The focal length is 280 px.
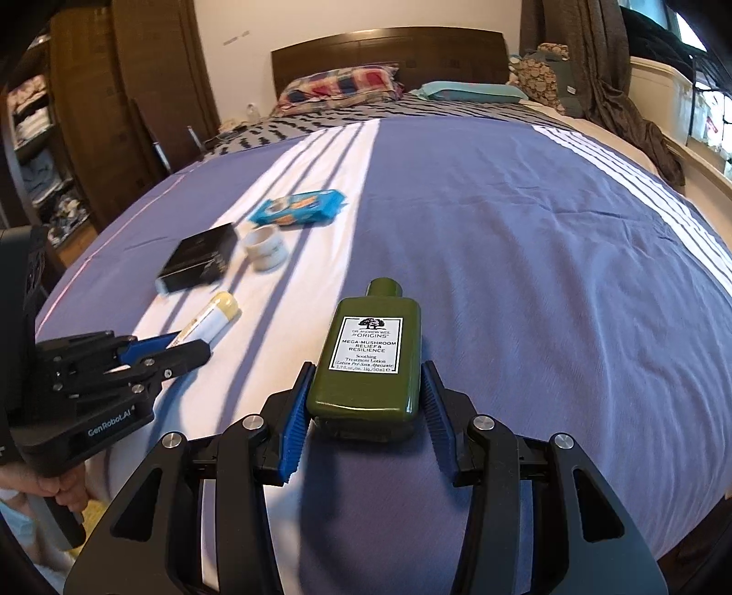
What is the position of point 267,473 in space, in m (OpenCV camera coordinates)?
(-0.026, 0.045, 0.061)

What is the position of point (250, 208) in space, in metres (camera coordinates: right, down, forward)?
(-0.152, -0.123, 0.338)

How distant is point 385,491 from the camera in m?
0.095

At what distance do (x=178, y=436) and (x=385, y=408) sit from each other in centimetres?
6.8

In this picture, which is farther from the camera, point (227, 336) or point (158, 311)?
point (158, 311)

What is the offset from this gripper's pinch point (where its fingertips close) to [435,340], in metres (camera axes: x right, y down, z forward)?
(0.035, -0.016, 0.013)

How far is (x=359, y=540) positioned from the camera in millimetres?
82

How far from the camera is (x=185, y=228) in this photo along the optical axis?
343mm

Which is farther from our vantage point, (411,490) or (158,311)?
(158,311)

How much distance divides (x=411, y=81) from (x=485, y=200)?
5.237 feet

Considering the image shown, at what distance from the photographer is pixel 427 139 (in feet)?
1.501

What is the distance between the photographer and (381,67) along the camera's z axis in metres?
1.135

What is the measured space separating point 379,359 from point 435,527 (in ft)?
0.243

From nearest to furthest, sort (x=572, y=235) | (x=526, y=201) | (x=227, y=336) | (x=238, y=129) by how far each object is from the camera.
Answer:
(x=227, y=336), (x=572, y=235), (x=526, y=201), (x=238, y=129)

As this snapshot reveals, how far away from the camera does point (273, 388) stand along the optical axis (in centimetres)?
13.7

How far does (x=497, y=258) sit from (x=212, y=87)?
91.48 inches

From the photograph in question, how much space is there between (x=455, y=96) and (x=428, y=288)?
135.9cm

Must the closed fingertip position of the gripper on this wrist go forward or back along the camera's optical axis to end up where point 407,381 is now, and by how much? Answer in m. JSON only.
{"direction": "back", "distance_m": 0.032}

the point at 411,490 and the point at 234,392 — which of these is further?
the point at 234,392

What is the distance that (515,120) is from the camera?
697mm

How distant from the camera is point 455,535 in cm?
7.8

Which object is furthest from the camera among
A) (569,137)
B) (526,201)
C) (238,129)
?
(238,129)

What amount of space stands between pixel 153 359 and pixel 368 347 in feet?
0.408

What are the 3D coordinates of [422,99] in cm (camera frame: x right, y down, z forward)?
(27.3, -97.1, 108.2)

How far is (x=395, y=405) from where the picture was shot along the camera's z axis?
9.0 cm

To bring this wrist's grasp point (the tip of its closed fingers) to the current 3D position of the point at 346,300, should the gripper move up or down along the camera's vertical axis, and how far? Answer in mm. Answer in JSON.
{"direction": "up", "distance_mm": 37}

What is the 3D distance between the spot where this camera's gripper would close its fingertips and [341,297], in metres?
0.066
